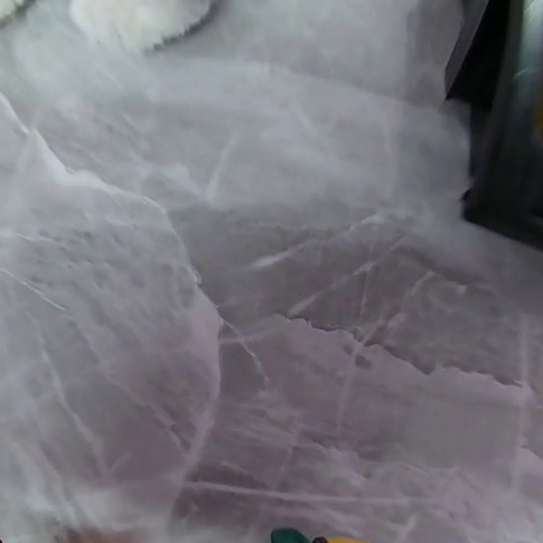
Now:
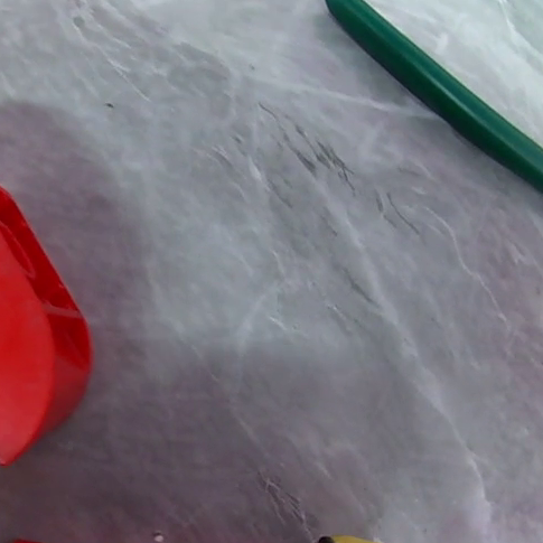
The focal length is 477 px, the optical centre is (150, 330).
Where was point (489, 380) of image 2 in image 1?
out of view
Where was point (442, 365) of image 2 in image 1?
out of view
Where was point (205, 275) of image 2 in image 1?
out of view
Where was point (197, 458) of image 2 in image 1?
out of view
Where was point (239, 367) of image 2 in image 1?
out of view
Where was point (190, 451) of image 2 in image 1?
out of view
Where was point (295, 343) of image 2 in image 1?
out of view
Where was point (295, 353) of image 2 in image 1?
out of view
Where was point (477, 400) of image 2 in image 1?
out of view
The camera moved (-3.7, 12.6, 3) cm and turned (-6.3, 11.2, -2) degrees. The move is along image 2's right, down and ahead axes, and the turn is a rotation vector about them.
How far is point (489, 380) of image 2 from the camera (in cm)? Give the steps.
Same point in image 1: out of view, so can't triangulate
Depth ≈ 9.3 cm
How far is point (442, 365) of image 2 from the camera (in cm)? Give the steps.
Same point in image 1: out of view, so can't triangulate
Depth ≈ 9.4 cm
